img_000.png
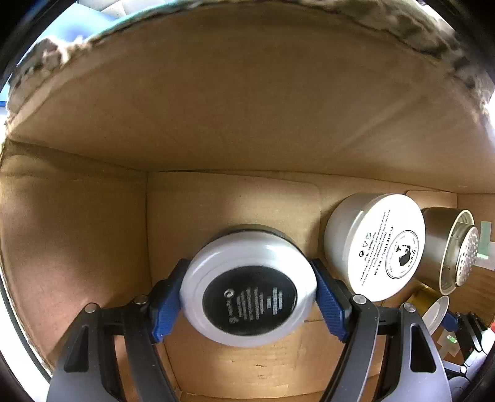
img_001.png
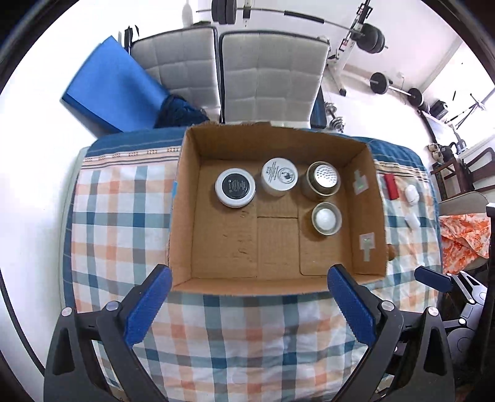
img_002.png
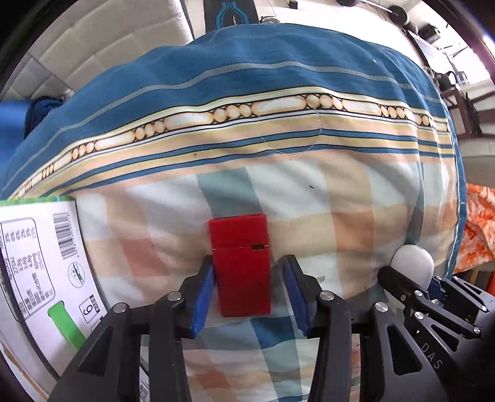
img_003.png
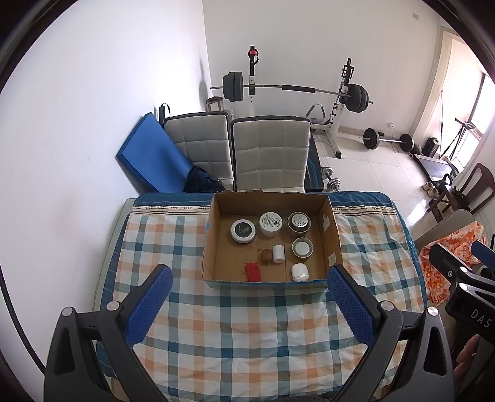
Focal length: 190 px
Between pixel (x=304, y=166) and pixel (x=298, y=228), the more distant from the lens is pixel (x=304, y=166).
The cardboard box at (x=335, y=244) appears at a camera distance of 0.450 m.
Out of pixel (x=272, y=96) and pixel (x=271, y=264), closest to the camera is pixel (x=271, y=264).
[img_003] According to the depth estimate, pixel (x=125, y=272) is 0.490 m from the camera.
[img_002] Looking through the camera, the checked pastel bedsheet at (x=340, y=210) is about 0.108 m away.
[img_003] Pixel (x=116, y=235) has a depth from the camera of 0.587 m.
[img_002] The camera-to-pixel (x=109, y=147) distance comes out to 0.092 m.
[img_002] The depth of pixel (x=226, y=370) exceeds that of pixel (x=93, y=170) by 0.029 m.
